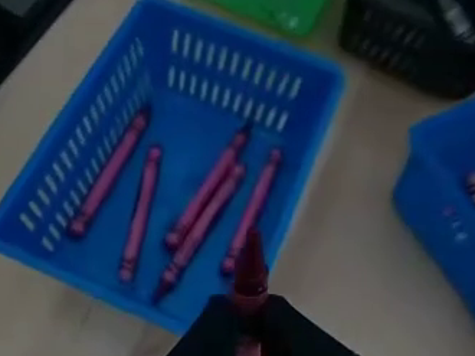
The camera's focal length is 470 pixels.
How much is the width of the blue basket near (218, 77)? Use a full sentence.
A grasp on the blue basket near (218, 77) requires a jaw opening of about 11.3cm.
